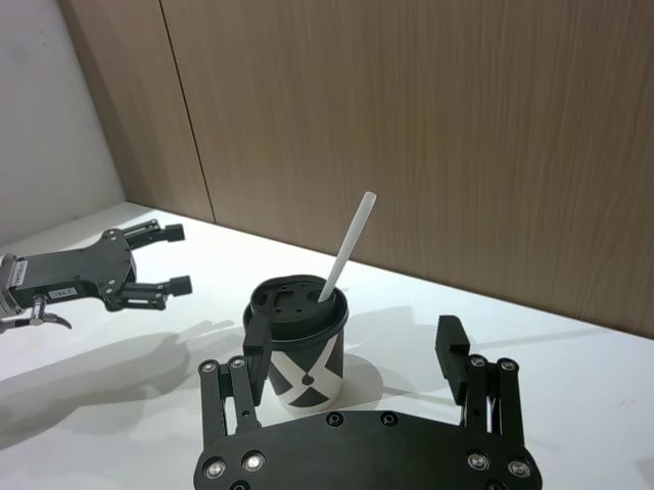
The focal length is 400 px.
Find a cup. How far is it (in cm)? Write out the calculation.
Location: (305, 375)
Edges: (288, 409), (298, 274)
Size in the image = √((298 − 288)² + (409 − 274)²) = 135 px
True size ≈ 12.1 cm
Depth = focal length × true size ÷ size in the image = 400 × 12.1 ÷ 135 = 35.9 cm
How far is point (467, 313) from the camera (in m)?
0.43
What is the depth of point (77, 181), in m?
0.94
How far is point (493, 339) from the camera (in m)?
0.40
